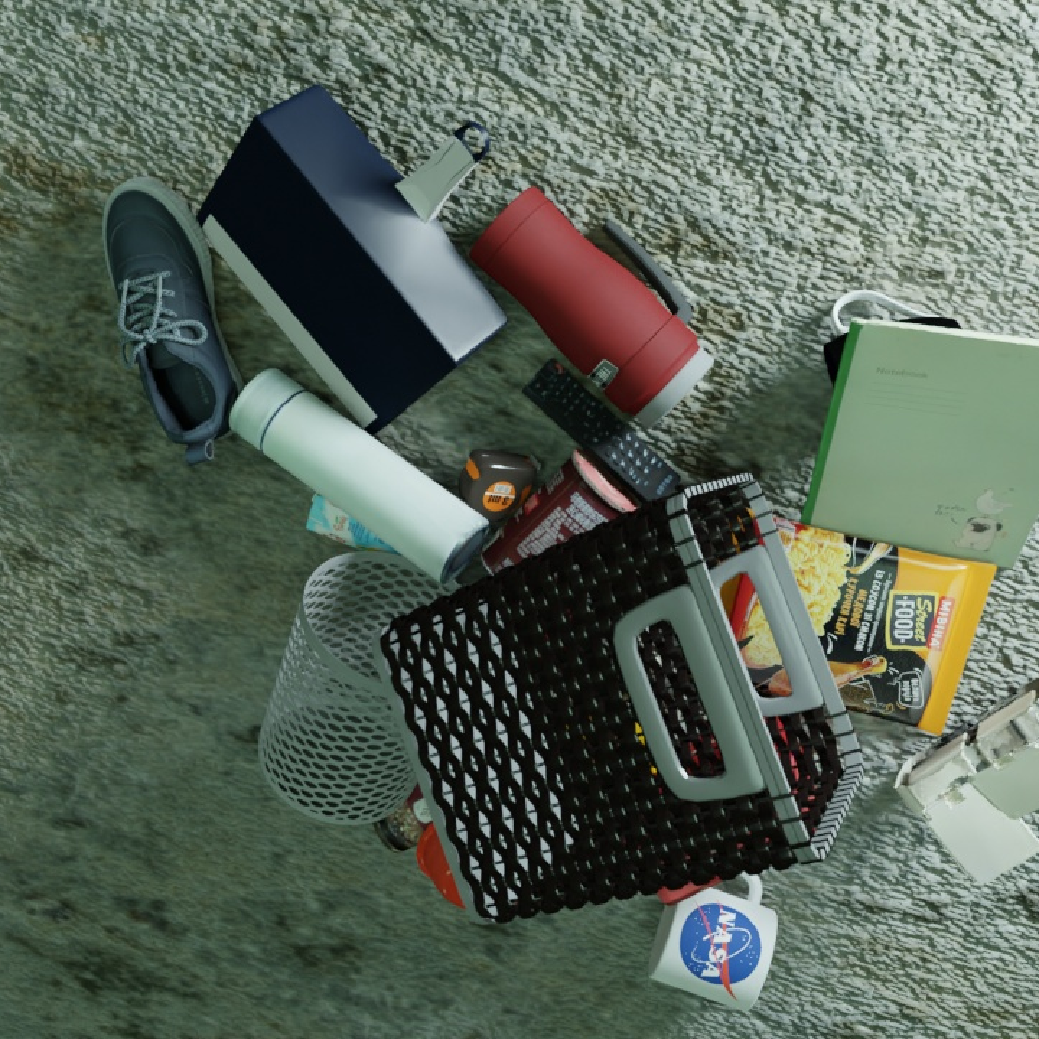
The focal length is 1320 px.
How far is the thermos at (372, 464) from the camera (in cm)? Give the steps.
Opposite edges: (242, 389), (474, 558)
Actual size parallel to the image plane: about 23.8 cm
Size in the image = sqrt((474 - 242)^2 + (558 - 389)^2) = 287 px
Depth = focal length * actual size / size in the image = 1320 * 23.8 / 287 = 109.5 cm
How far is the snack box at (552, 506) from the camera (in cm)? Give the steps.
Opposite edges: (592, 463), (488, 572)
Actual size parallel to the image plane: about 12.6 cm
Size in the image = sqrt((592 - 488)^2 + (572 - 463)^2) = 151 px
Depth = focal length * actual size / size in the image = 1320 * 12.6 / 151 = 110.1 cm
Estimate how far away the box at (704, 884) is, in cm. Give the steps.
Opposite edges: (778, 749), (658, 899)
Actual size parallel to the image plane: about 16.3 cm
Size in the image = sqrt((778 - 658)^2 + (899 - 749)^2) = 192 px
Depth = focal length * actual size / size in the image = 1320 * 16.3 / 192 = 112.1 cm
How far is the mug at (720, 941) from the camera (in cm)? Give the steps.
Opposite edges: (745, 875), (744, 1009)
Actual size parallel to the image plane: about 12.0 cm
Size in the image = sqrt((745 - 744)^2 + (1009 - 875)^2) = 134 px
Depth = focal length * actual size / size in the image = 1320 * 12.0 / 134 = 118.2 cm
